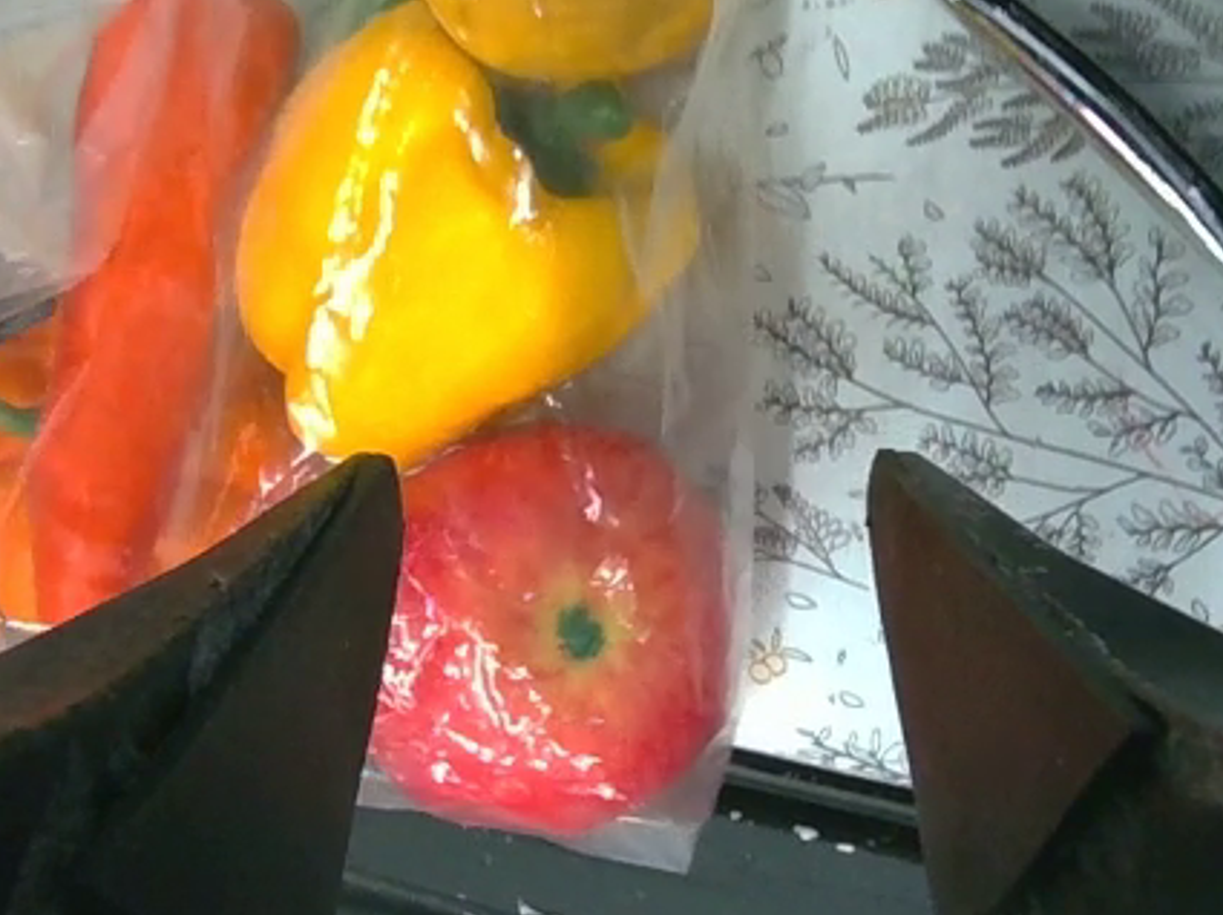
How wide must the gripper open to fit around the pepper at (470, 231) (centimetres)? Write numbers in words. Eight centimetres
Compare the carrot at (191, 70) with the pepper at (470, 231): which one is closer to the camera? The pepper
